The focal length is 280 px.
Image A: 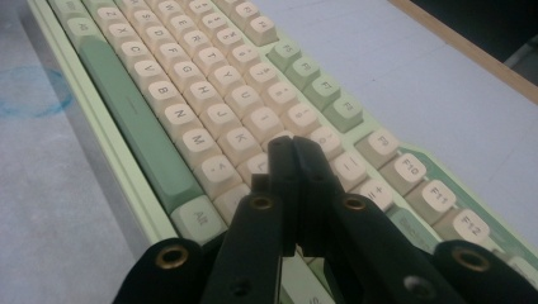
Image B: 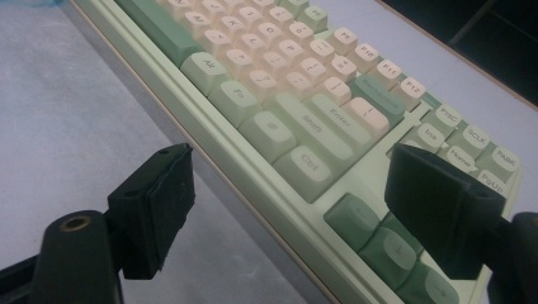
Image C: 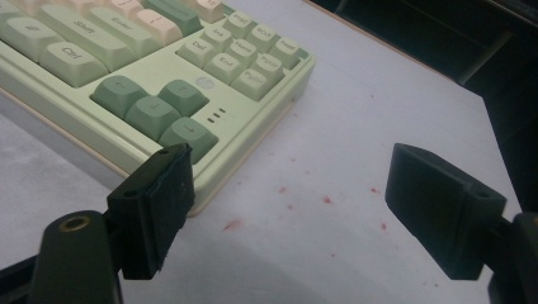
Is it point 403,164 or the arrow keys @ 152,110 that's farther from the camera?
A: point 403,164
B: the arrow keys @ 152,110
B
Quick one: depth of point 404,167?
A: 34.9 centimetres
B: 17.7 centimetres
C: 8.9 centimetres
C
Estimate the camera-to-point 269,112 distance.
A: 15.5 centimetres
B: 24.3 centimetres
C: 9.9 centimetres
A
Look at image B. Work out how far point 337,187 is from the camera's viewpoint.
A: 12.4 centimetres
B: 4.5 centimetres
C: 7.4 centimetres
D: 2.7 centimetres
A
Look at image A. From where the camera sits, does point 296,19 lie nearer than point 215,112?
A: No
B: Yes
A
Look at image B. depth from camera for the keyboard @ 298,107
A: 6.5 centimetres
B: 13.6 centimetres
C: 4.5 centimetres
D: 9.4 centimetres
B
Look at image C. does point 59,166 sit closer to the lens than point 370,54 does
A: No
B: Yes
B
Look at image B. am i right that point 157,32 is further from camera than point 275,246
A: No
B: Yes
B
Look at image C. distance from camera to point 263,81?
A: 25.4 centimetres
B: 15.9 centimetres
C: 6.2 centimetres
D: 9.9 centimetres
B
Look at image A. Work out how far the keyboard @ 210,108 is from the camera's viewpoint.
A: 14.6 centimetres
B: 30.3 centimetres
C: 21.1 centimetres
A
